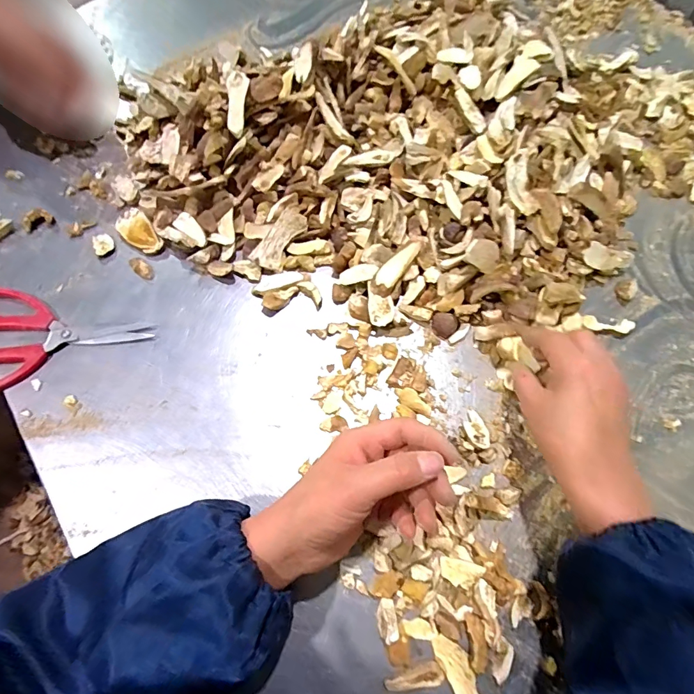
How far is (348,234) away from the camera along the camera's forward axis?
421 millimetres

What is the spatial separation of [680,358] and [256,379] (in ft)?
1.36

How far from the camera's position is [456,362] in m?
0.39

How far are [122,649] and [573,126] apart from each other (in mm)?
563

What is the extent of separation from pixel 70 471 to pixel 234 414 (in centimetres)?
13.8

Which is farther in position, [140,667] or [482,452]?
[482,452]

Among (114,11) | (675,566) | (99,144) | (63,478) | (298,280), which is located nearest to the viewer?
(675,566)

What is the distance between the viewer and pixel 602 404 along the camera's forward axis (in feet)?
0.93

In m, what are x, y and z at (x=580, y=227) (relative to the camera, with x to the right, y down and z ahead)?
(0.237, -0.122, 0.414)

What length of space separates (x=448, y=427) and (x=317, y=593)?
6.61 inches

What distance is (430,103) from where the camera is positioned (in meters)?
0.47

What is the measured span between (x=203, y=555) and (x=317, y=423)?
14.1 cm

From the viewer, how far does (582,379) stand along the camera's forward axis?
0.29m

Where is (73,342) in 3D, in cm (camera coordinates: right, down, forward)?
(-25.3, -0.4, 37.7)

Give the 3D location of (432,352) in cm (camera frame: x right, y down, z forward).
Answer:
(8.2, 0.5, 39.2)

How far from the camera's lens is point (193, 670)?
0.734ft

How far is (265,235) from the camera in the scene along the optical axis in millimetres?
413

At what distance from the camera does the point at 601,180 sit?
45.0cm

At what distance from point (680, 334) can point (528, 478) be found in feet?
0.77

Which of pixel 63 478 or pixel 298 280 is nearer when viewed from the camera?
pixel 63 478

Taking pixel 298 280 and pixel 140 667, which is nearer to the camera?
pixel 140 667

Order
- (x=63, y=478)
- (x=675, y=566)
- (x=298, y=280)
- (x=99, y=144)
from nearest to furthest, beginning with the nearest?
(x=675, y=566) → (x=63, y=478) → (x=298, y=280) → (x=99, y=144)

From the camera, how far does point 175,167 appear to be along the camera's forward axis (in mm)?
432
